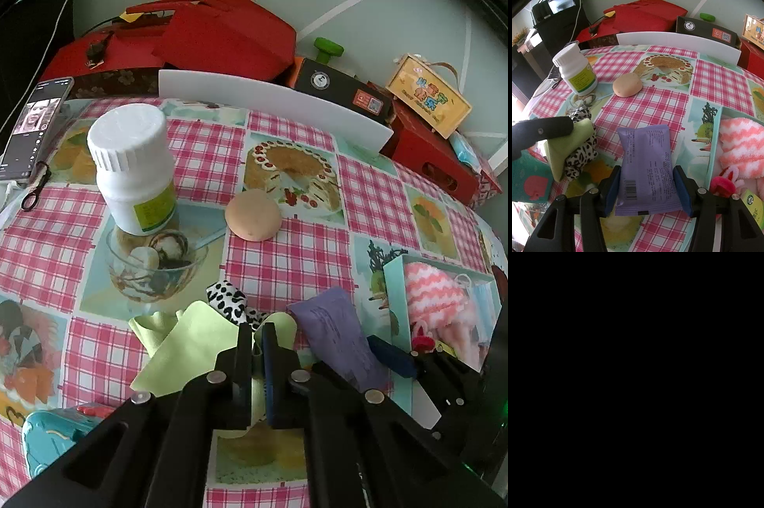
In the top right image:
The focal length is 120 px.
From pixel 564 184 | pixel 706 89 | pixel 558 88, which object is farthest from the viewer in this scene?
pixel 558 88

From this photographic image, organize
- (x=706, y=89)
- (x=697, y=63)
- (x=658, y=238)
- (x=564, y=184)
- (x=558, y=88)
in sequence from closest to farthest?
(x=658, y=238) → (x=564, y=184) → (x=706, y=89) → (x=697, y=63) → (x=558, y=88)

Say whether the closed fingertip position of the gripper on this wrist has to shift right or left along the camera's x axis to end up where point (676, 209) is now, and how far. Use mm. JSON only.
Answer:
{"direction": "right", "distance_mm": 24}

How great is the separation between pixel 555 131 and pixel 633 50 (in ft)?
0.91

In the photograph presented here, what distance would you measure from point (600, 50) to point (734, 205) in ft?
1.45

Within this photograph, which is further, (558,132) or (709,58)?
(709,58)

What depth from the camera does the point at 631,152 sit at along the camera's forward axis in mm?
113

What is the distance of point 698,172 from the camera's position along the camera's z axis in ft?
0.36

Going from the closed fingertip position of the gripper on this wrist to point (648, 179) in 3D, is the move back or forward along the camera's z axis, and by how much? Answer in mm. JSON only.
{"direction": "back", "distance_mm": 27}

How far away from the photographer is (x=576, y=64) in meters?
0.16

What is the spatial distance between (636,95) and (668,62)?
0.357 ft

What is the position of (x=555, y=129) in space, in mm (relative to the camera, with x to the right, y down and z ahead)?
(-72, 1, 86)

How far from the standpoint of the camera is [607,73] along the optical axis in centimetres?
23.6

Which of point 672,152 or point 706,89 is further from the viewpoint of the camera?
point 706,89

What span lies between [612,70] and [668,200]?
0.26 metres

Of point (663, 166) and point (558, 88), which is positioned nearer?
point (663, 166)

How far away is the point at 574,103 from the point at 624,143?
15.9cm

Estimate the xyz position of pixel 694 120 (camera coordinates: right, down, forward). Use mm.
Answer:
(73, -8, 142)

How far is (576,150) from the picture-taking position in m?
0.10

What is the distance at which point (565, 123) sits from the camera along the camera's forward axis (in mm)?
95

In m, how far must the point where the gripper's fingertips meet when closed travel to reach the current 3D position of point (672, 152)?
0.03

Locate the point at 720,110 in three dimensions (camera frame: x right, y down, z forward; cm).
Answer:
(9.0, -2.0, 10.7)

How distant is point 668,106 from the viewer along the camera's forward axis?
16.1cm

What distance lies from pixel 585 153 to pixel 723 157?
0.14 meters

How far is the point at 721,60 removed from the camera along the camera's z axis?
0.660ft

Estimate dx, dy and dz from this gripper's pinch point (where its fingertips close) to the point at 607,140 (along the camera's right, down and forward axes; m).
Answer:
(-0.050, -0.030, 0.026)

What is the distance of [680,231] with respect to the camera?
80 millimetres
